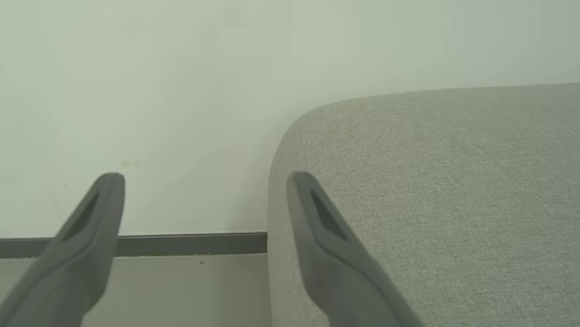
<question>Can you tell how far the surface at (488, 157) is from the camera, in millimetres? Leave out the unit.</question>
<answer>393</answer>
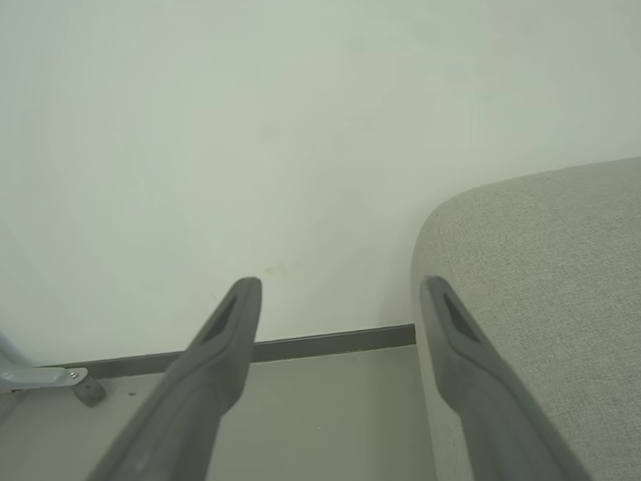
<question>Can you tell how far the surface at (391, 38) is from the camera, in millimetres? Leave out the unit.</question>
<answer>502</answer>
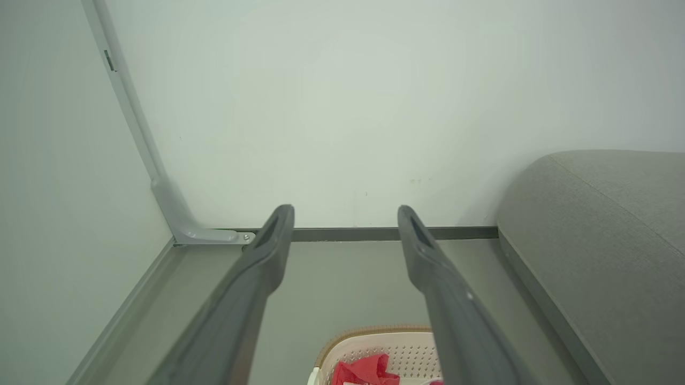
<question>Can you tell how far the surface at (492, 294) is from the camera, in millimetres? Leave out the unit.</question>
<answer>646</answer>
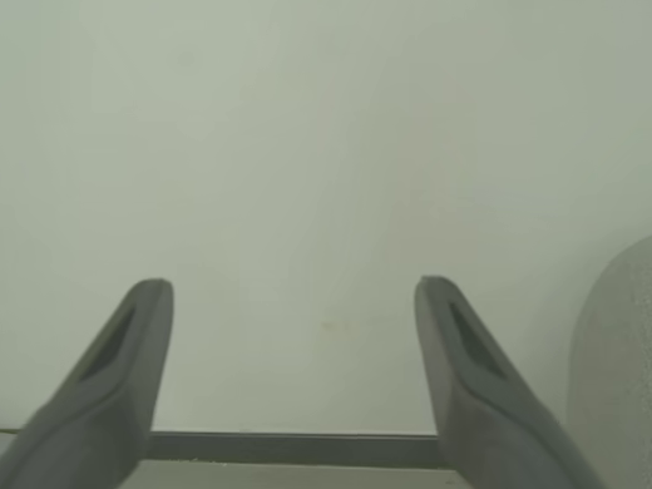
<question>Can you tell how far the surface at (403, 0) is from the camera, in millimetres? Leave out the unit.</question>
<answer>496</answer>
